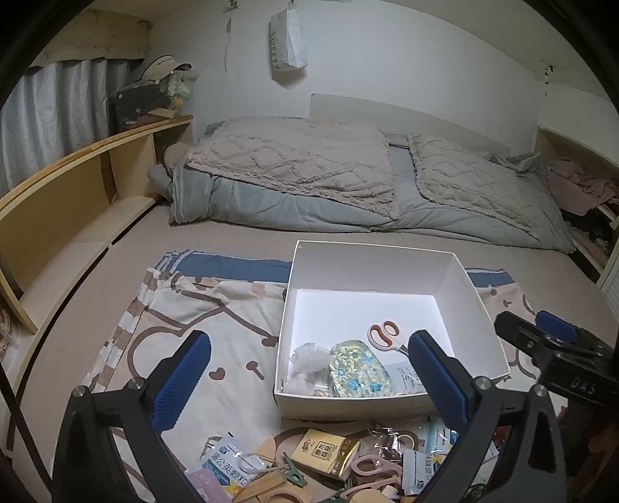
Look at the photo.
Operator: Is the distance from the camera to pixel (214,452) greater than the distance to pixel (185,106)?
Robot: Nope.
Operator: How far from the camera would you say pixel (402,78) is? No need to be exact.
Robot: 30in.
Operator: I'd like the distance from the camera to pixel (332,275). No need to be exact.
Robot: 18in.
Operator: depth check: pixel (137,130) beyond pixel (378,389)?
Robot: Yep.
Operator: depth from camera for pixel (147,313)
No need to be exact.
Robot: 14in.
